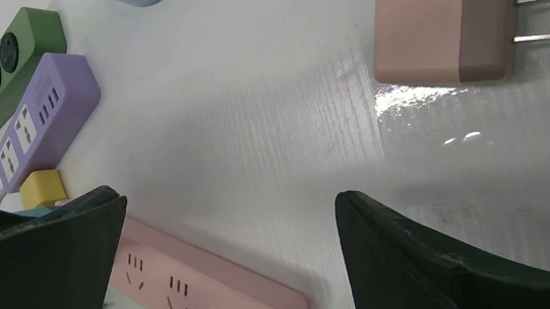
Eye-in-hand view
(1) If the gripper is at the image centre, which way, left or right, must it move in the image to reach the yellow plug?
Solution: left
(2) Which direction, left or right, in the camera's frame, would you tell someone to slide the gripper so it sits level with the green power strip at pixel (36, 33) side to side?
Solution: left
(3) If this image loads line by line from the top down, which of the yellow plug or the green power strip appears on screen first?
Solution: the green power strip
